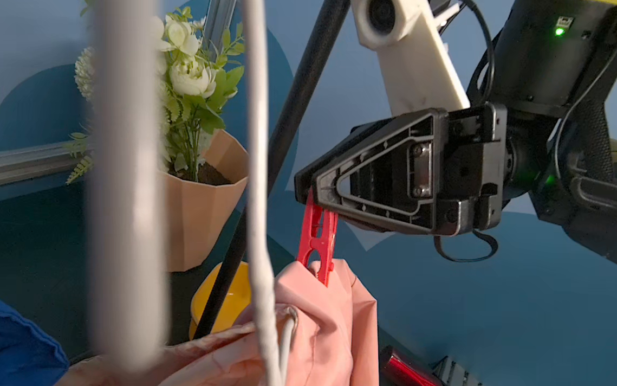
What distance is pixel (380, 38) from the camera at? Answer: 9.4 inches
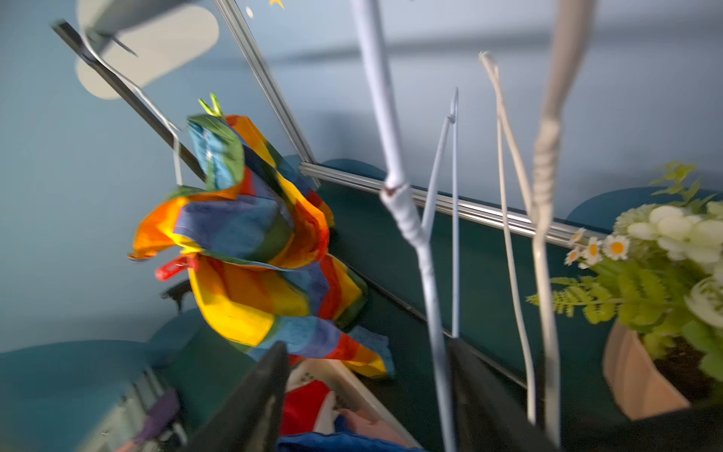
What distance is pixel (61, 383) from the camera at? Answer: 22.7 inches
